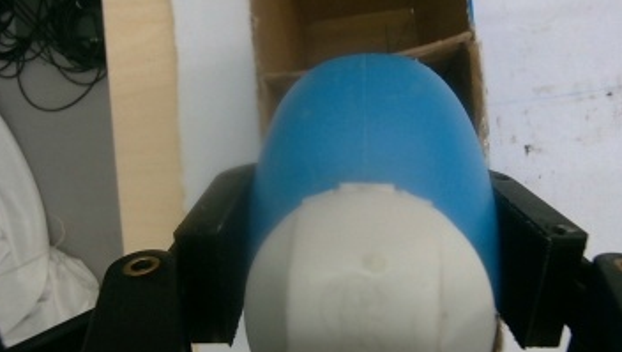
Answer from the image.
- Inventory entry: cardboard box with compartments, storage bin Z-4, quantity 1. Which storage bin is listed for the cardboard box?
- The listed storage bin is Z-4.
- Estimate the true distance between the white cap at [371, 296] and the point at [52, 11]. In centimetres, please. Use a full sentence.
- The white cap at [371, 296] and the point at [52, 11] are 139.4 cm apart.
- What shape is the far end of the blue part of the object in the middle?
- It is rounded like a dome.
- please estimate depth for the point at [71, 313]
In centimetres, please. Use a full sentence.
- Looking through the camera, the point at [71, 313] is about 109.2 cm away.
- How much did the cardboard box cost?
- Can't tell from the photo.
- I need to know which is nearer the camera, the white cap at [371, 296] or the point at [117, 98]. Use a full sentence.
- For the white cap at [371, 296] versus the point at [117, 98], closer to the camera is the white cap at [371, 296].
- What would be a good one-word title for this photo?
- Grip
